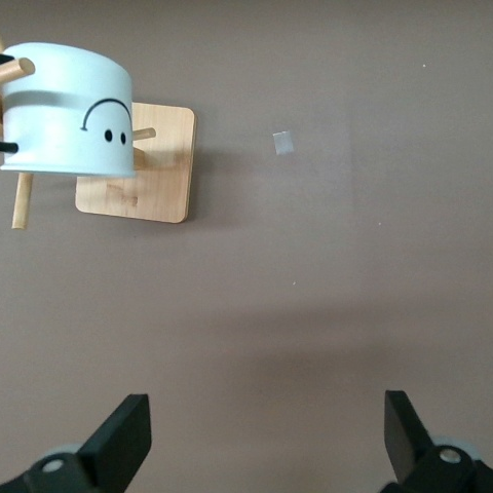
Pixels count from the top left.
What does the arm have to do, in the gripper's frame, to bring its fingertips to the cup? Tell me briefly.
Approximately 158 millimetres left, 147 millimetres up and 140 millimetres forward.

